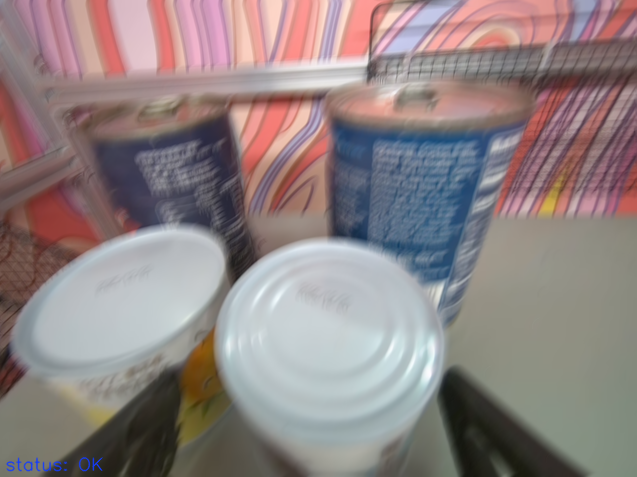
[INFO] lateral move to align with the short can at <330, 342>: Right: 0.6 cm
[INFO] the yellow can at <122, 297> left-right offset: Left: 7.2 cm
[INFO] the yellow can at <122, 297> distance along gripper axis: 2.1 cm
